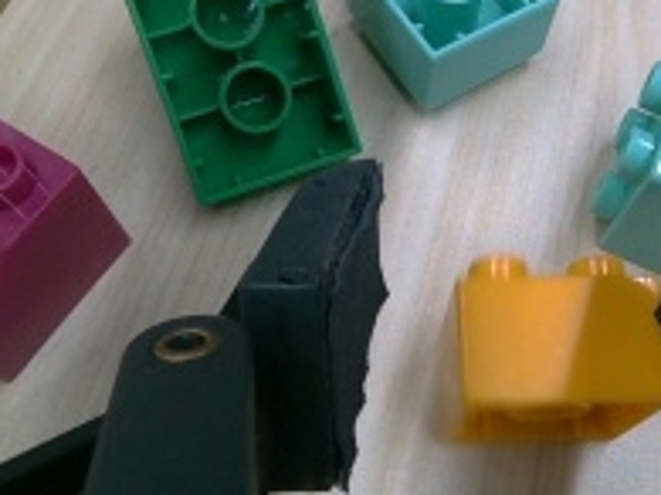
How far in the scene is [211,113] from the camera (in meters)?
0.14

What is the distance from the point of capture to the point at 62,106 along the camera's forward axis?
159mm

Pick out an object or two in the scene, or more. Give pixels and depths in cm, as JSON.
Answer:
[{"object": "orange brick", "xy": [564, 350], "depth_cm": 9.1}]

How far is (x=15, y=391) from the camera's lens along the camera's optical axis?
0.14m

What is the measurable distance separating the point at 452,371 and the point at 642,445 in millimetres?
37

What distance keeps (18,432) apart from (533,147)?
0.11 metres

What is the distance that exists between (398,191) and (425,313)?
2.6 centimetres

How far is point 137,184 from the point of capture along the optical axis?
0.15 meters

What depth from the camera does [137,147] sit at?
155 mm

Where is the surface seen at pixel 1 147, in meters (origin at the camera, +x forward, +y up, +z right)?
(0.118, 0.015, -0.048)

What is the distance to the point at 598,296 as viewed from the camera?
0.09 meters

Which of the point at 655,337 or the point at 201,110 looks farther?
the point at 201,110

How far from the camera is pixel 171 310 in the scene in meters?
0.14

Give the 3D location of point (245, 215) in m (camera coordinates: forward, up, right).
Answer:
(0.149, 0.007, -0.016)

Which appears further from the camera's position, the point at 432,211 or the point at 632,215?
the point at 432,211

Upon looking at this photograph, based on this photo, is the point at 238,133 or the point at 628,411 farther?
the point at 238,133

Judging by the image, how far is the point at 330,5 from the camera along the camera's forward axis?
166 mm

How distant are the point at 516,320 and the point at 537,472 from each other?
0.156ft
